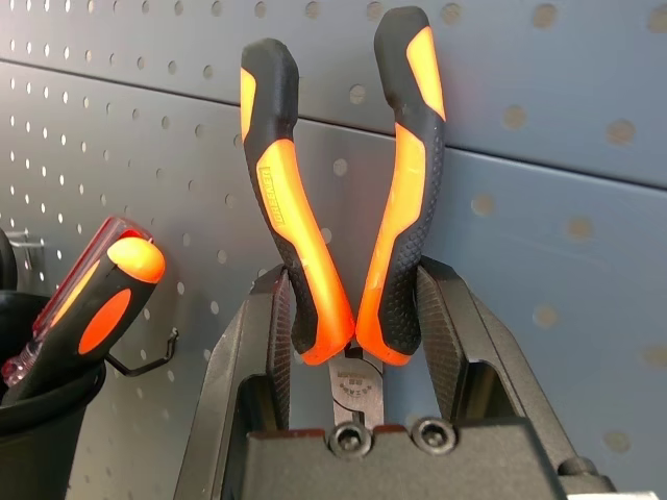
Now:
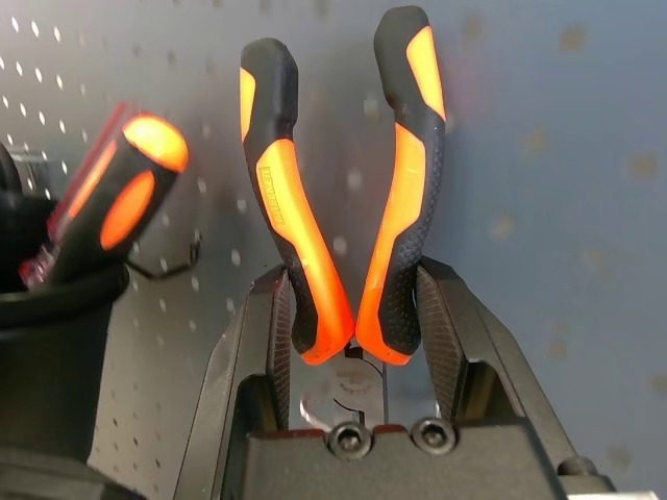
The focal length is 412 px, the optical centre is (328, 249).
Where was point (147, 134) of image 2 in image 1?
[128, 253]
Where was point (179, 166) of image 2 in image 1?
[157, 277]
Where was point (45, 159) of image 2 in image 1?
[42, 245]
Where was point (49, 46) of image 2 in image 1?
[56, 149]
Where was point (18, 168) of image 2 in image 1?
[16, 254]
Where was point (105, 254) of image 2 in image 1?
[83, 360]
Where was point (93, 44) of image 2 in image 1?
[94, 152]
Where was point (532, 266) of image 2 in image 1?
hidden
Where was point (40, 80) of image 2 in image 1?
[45, 176]
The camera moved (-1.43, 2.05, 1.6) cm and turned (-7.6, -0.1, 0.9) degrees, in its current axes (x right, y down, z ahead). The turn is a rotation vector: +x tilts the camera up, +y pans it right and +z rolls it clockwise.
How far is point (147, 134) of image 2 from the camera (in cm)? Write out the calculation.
Match in image 1: (128, 253)
Lens distortion: small
Corrected for the turn = (128, 253) rotated by (7.6, 0.1, -0.9) degrees = (127, 201)
Disparity in y = 201 − 134 = 67 px
Pixels from centre = 201 − 249 = -48 px
Depth = (focal length × move down − pixels from centre × move ahead) ÷ disparity = (412 × 2.05 − (-48) × 1.6) ÷ 67 = (844.6 − (-76.8)) ÷ 67 = 921.4 ÷ 67 = 13.8 cm
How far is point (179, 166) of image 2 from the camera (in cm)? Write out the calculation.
Match in image 1: (157, 277)
Lens distortion: small
Corrected for the turn = (157, 277) rotated by (7.6, 0.1, -0.9) degrees = (158, 225)
Disparity in y = 225 − 166 = 59 px
Pixels from centre = 225 − 249 = -24 px
Depth = (focal length × move down − pixels from centre × move ahead) ÷ disparity = (412 × 2.05 − (-24) × 1.6) ÷ 59 = (844.6 − (-38.4)) ÷ 59 = 883 ÷ 59 = 15.0 cm
